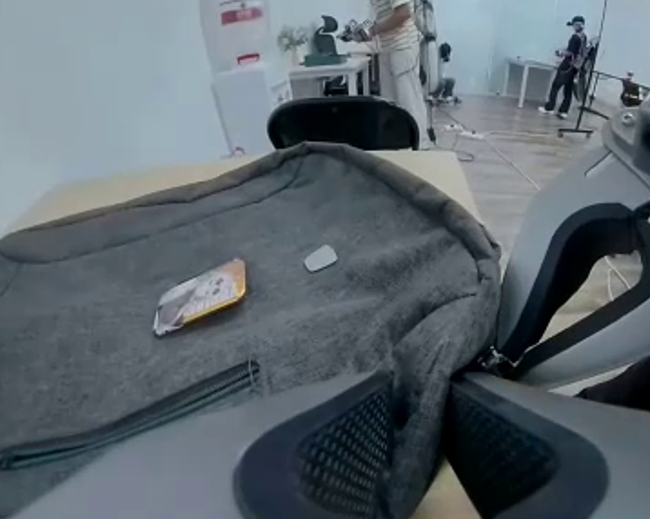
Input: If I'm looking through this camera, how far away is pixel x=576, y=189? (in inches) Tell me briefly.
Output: The depth of pixel x=576, y=189 is 3.4 in.
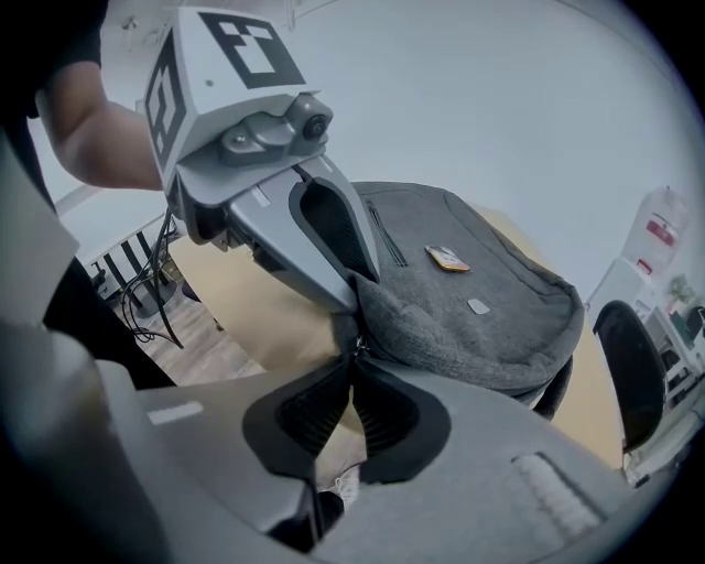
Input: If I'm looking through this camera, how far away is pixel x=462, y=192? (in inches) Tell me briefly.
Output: The depth of pixel x=462, y=192 is 28.4 in.
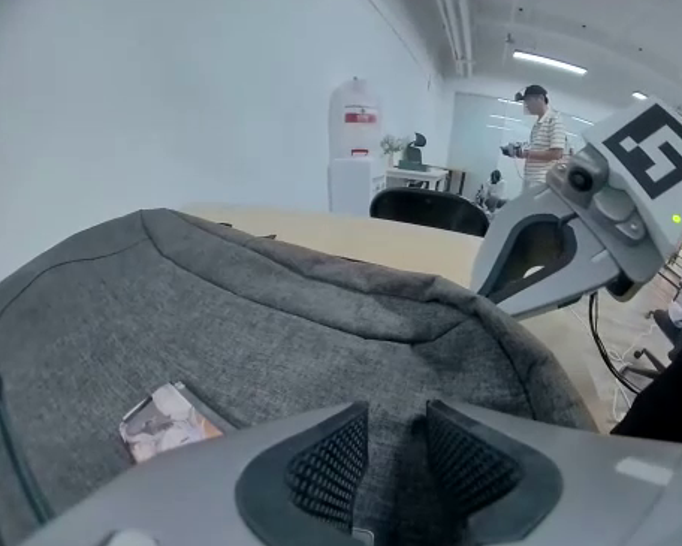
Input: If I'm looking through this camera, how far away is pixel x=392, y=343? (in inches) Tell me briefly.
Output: The depth of pixel x=392, y=343 is 5.3 in.
